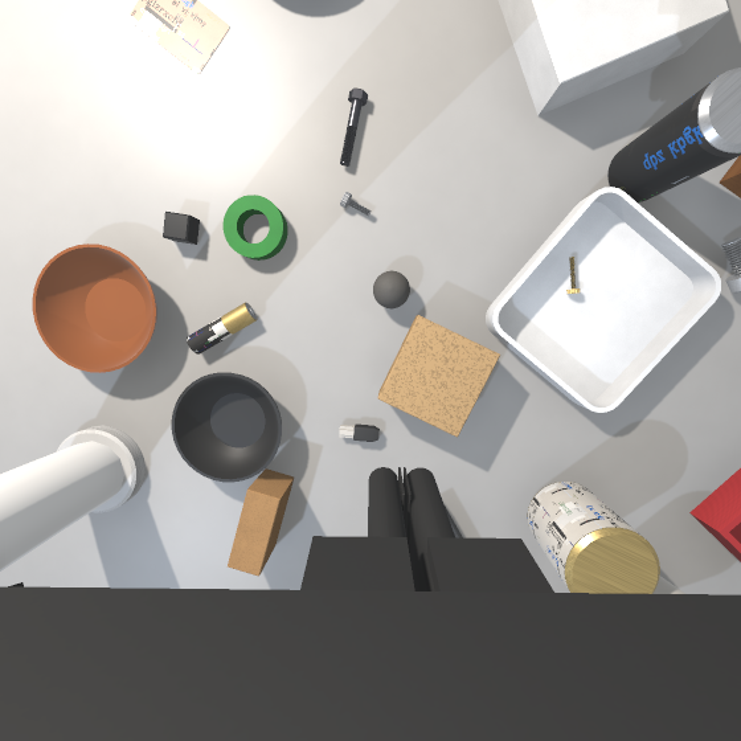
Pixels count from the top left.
1. Does the battery appear on the left or right relative to the tool tip? Answer in a sentence.
To bring the tool in line with the battery, nudge it left.
2. Approach-axis distance from fingertips to the bolt near x=352, y=204, please. (Unit: millimetres) Roughly is fine. Answer in a sentence.
Along where the gripper points, the separation between its tips and the bolt near x=352, y=204 is 326 mm.
3. In the end effector's frame, what is the left/right and up/down move toward the box near x=260, y=522? (Unit: millimetres) Roughly is fine. Answer in a sentence.
To point right at the box near x=260, y=522, I need to shift 112 mm left and 149 mm down.
4. What lateral correction lines the TCP up with the bolt near x=352, y=204? (Unit: millimetres) Roughly is fine. Answer in a sentence.
For the fingers to line up with the bolt near x=352, y=204, the hand should shift 26 mm left.
5. Test item: indicate whether the can near x=590, y=543 is located left or right of the gripper. Answer in a sentence.
With respect to the fingers, the can near x=590, y=543 is located on the right.
6. Does the plug appear on the left or right relative to the tool tip? Answer in a sentence.
Relative to the end effector, the plug falls on the left.
7. which one closer to gripper, the ball or the bowl near x=226, y=426? Answer in a sentence.
Comparing the ball with the bowl near x=226, y=426, the fingertips are nearer to the ball.
